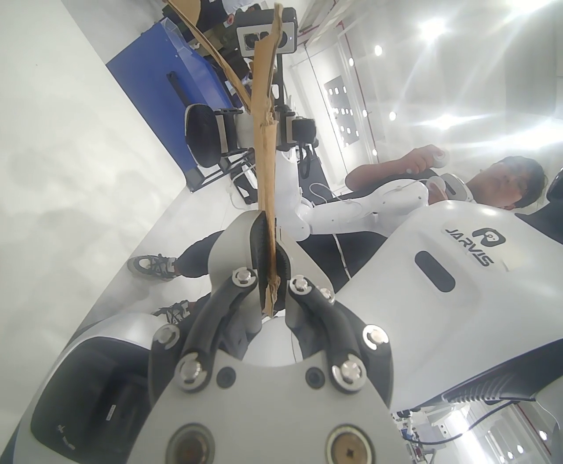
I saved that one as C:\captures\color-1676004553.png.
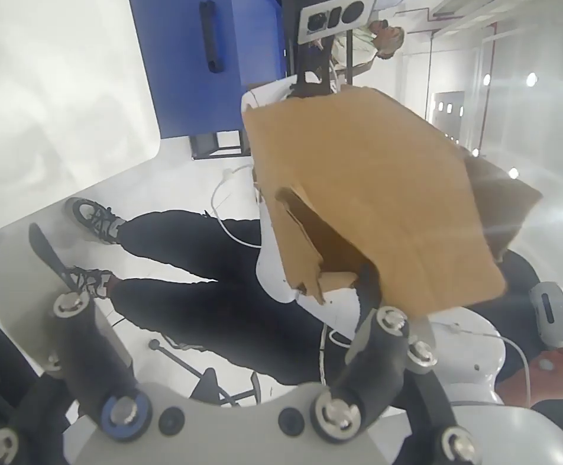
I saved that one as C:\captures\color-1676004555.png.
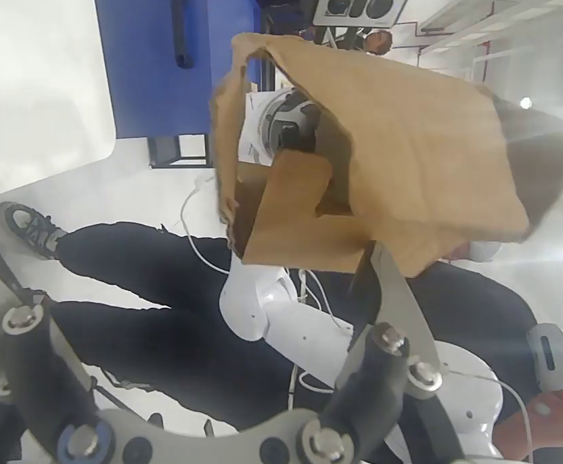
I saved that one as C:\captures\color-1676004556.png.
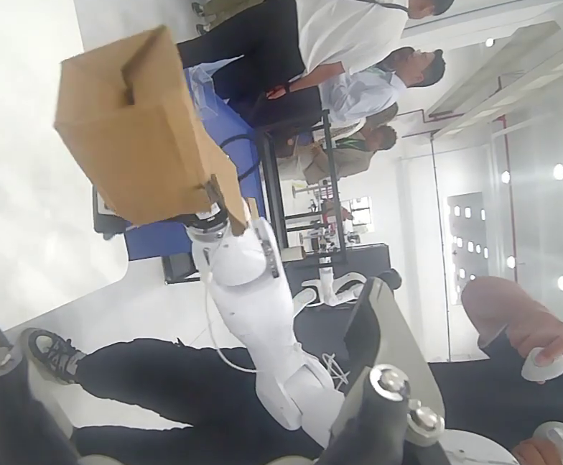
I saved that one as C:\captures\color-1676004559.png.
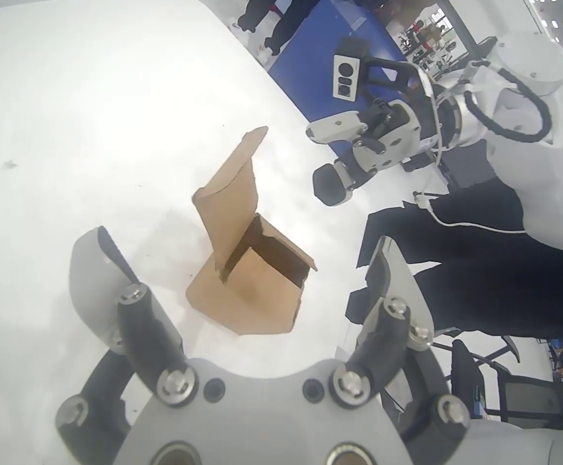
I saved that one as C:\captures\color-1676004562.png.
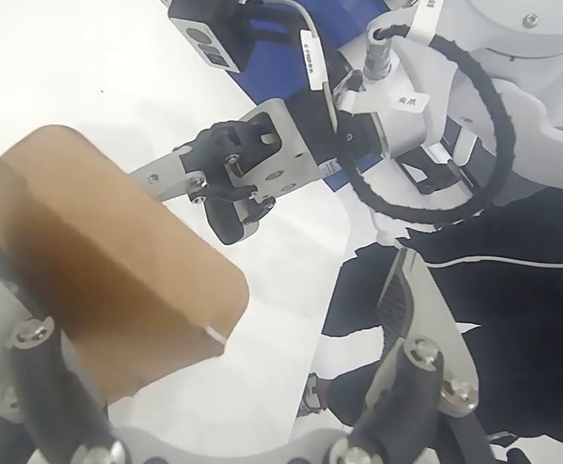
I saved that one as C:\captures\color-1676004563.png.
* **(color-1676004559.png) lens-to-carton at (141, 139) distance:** 20.1 centimeters
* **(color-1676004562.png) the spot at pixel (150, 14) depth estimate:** 33.2 centimeters
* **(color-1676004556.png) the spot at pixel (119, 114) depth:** 67.2 centimeters
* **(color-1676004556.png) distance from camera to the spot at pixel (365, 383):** 7.5 centimeters
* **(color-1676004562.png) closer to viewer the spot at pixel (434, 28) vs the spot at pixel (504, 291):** the spot at pixel (504, 291)
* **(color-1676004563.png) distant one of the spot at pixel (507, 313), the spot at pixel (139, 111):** the spot at pixel (507, 313)
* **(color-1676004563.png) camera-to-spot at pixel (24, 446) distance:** 6.7 centimeters
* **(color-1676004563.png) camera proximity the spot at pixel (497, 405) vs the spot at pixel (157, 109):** the spot at pixel (157, 109)
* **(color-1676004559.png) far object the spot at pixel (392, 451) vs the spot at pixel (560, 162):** the spot at pixel (560, 162)
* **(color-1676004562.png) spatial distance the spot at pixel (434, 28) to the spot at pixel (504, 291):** 487.3 centimeters
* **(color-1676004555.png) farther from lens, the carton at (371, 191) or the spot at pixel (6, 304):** the carton at (371, 191)
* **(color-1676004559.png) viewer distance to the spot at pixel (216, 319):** 283.8 centimeters
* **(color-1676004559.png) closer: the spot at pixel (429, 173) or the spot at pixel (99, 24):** the spot at pixel (99, 24)
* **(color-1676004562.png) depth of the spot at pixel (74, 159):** 21.0 centimeters
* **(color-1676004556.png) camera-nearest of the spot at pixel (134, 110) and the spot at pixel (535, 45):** the spot at pixel (134, 110)
